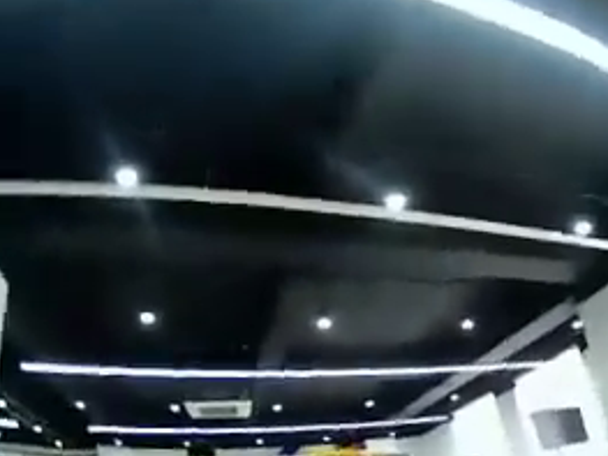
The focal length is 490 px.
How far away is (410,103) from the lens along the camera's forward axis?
103.36 inches

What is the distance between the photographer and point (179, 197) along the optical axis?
108.89 inches

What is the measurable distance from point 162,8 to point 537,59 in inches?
76.52

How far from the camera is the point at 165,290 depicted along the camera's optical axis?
412.9 cm

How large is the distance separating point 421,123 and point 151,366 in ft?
13.01

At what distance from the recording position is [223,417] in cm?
622.7

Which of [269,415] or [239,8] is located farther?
[269,415]

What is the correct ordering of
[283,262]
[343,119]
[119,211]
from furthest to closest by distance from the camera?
[283,262], [119,211], [343,119]

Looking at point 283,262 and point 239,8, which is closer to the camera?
point 239,8

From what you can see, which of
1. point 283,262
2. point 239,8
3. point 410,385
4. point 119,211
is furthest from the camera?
point 410,385

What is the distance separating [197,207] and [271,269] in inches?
36.56

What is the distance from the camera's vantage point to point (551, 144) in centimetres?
279.3

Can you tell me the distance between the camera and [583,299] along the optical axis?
4439 mm

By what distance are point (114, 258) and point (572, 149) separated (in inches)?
136.12

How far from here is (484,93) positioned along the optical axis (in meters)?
2.54

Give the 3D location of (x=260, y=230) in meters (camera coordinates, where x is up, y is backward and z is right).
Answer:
(-0.011, -3.525, -0.321)

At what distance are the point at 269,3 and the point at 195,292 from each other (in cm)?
265.4

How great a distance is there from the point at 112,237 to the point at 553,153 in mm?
3181

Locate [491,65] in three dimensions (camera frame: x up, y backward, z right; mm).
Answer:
(885, -2368, 928)

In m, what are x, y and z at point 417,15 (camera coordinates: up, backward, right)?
(1.030, -2.166, 0.462)

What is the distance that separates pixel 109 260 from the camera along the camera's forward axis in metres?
3.76

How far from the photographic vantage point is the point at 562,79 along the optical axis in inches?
93.88

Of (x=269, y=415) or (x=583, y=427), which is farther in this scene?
(x=269, y=415)
